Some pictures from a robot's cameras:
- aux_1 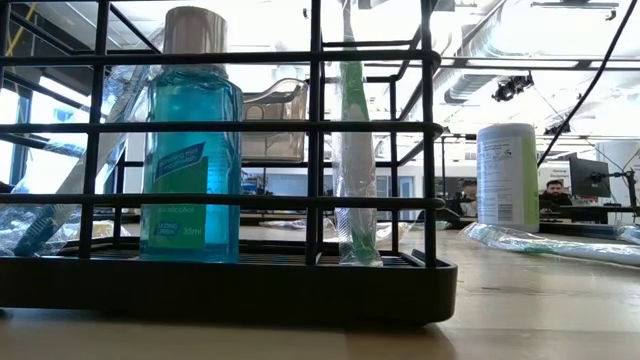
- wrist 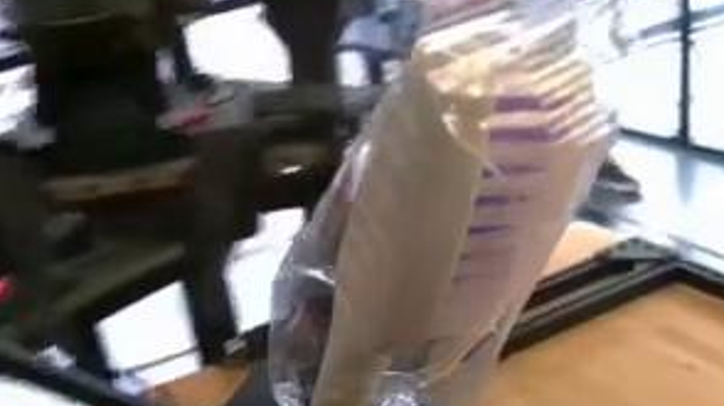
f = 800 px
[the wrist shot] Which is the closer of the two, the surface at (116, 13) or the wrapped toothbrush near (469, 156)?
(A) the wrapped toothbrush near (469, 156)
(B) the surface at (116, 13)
A
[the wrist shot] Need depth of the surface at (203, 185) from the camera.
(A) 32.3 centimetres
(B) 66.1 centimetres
A
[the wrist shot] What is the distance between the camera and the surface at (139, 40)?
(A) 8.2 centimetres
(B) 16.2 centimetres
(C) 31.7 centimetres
C
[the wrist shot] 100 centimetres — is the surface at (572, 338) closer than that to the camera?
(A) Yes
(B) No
A
